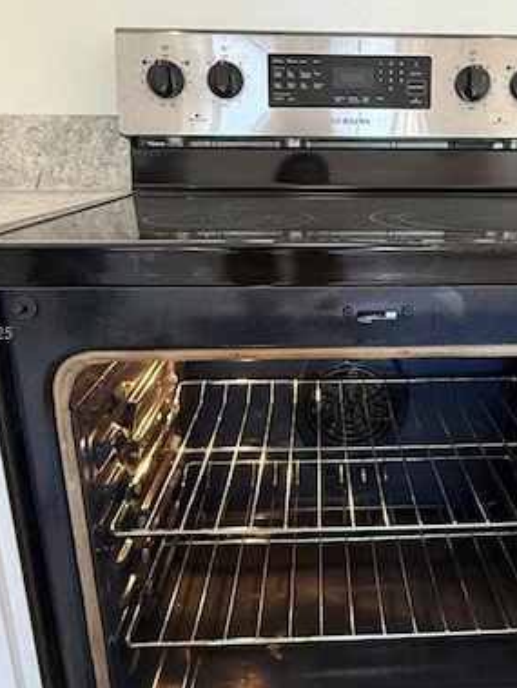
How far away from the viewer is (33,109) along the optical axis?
128 cm

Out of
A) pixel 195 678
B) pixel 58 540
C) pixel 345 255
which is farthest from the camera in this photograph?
pixel 195 678

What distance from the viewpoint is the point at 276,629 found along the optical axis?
0.94 meters

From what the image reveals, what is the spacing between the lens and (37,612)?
2.63 feet

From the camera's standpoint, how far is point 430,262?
25.0 inches

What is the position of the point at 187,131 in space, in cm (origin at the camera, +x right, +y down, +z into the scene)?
(-11, -34, 112)

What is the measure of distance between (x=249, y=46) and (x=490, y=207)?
459 mm

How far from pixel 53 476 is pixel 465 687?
1.90ft

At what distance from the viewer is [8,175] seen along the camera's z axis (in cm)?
130

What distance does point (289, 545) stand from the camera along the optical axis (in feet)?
3.50

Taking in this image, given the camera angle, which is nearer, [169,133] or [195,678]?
[195,678]

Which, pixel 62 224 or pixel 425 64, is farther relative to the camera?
pixel 425 64

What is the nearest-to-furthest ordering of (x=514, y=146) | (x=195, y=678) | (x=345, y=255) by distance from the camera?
(x=345, y=255), (x=195, y=678), (x=514, y=146)

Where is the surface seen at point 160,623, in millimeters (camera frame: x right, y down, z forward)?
(-126, 380, 964)

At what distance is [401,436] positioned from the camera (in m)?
1.08

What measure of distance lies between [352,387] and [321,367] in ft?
0.29

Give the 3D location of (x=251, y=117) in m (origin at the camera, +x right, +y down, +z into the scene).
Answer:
(0.00, -0.36, 1.10)

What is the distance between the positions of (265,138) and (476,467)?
0.63 meters

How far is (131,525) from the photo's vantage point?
0.95m

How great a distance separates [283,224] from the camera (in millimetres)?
779

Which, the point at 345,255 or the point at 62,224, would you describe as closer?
the point at 345,255

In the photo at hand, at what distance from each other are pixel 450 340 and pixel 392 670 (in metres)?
0.49

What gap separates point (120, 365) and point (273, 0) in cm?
73
